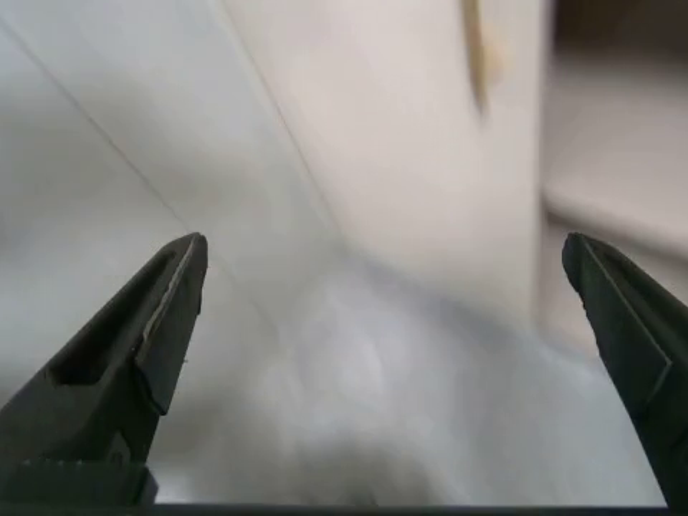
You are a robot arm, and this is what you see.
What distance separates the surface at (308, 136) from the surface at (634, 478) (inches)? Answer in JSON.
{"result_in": 26.5}
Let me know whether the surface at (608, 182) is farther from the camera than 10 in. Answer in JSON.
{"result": true}
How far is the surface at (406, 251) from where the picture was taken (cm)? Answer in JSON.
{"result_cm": 78.0}
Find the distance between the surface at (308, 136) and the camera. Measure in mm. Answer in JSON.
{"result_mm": 690}
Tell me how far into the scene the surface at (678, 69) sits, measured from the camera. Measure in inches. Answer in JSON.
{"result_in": 21.2}
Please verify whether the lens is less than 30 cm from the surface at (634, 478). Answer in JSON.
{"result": false}
